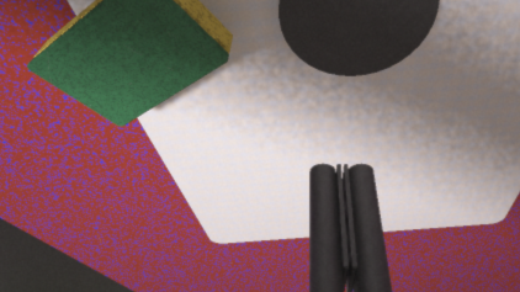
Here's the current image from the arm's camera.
Q1. How far left or right of the fingertips is the coaster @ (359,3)?
A1. Right 0.6 inches

Q2. Would moving the gripper 7.3 inches in its pointing direction leave it still before the sponge?
A) No B) Yes
A2. A) No

Q3. how far sideways is the sponge from the tool tip
A) right 3.9 inches B) left 3.9 inches
A3. B) left 3.9 inches

Q4. Ignoring left-right and up-down, how far ahead of the fingers along the approach axis is the coaster?
A) 4.1 inches B) 7.2 inches
A4. A) 4.1 inches

